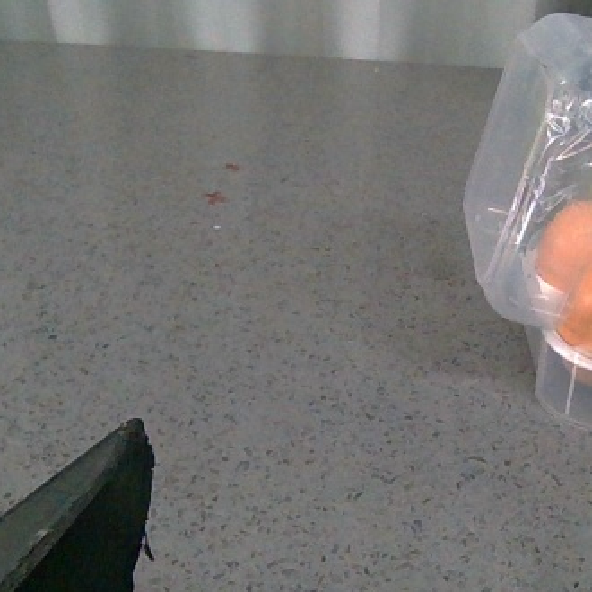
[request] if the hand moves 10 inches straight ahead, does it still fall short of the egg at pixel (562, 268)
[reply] No.
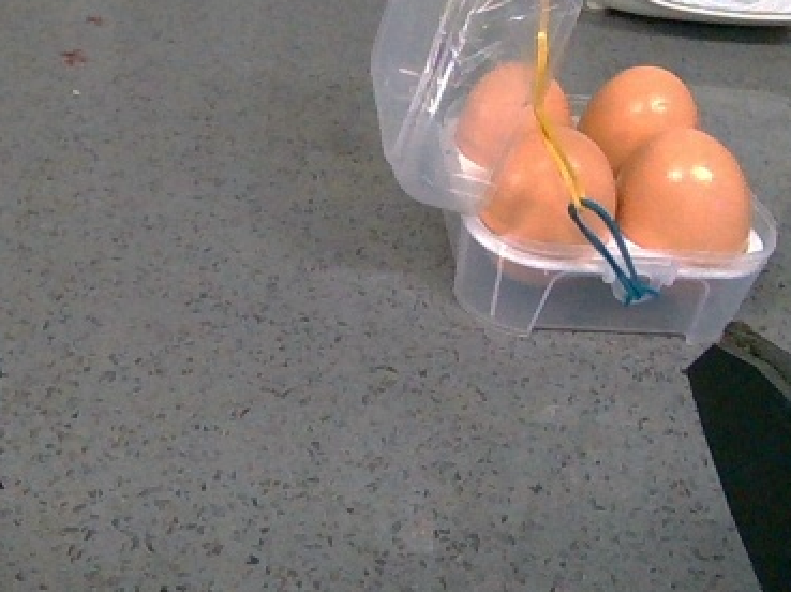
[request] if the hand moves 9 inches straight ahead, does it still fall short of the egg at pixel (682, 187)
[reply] No.
